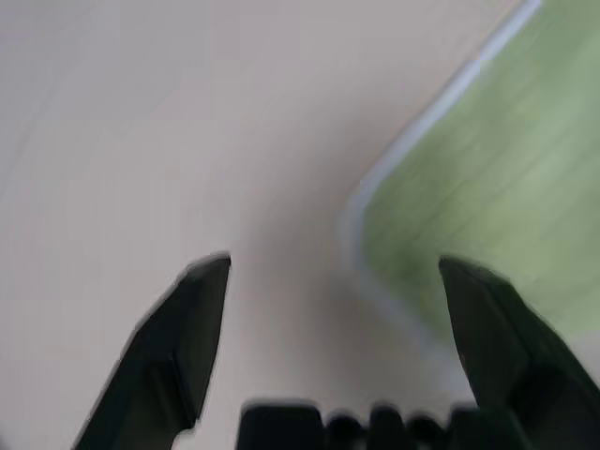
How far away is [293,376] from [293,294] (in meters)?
0.047

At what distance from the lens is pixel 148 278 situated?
26.1cm

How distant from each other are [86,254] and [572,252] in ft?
1.035

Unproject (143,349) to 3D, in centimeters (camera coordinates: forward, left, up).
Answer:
(7.4, 3.1, -2.4)

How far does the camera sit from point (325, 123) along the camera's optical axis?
227mm

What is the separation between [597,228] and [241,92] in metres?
0.217

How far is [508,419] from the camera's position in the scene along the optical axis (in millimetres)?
62

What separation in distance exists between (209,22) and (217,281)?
23.4 centimetres

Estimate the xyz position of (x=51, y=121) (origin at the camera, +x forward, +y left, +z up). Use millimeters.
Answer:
(317, 216, 94)

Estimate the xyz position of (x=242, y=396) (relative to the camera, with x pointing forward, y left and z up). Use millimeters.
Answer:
(227, 36, -102)

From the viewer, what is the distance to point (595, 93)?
178 mm

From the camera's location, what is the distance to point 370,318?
20.5 centimetres

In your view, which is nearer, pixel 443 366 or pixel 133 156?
pixel 443 366

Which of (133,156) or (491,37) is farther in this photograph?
(133,156)

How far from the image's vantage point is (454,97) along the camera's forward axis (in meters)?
0.202

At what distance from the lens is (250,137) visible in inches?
9.62

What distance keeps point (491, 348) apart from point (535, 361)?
0.017m

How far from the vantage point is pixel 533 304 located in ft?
0.585

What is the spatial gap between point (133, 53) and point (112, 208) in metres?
0.125

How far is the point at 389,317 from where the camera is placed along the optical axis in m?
0.201
